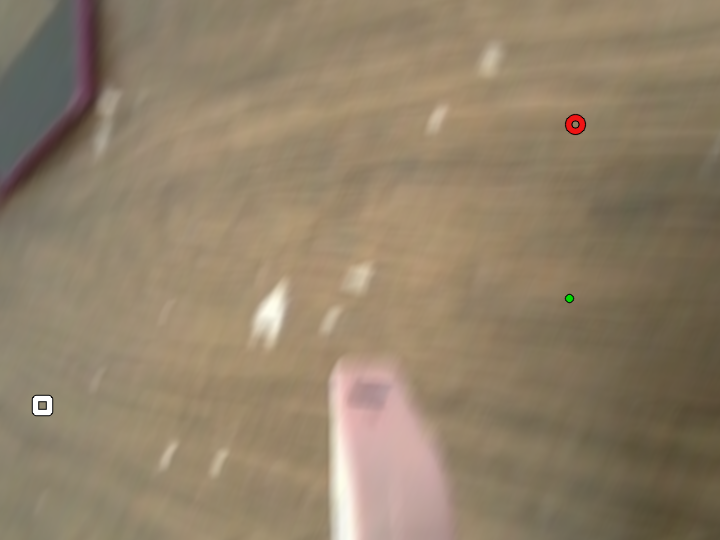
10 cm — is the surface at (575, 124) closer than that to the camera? no
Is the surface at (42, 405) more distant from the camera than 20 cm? yes
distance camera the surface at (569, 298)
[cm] roughly 19.6 cm
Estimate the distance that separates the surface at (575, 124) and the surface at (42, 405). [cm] roughly 30.0 cm
